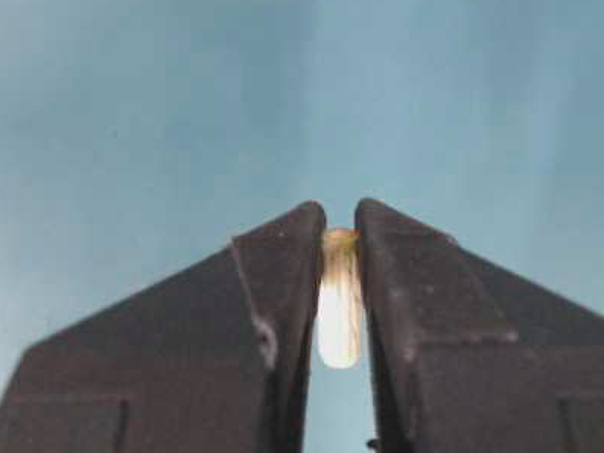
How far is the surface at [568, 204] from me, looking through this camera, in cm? 21
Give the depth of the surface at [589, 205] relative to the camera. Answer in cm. 21
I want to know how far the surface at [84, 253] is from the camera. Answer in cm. 21
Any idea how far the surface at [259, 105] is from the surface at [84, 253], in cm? 5
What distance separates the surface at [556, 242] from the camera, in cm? 21
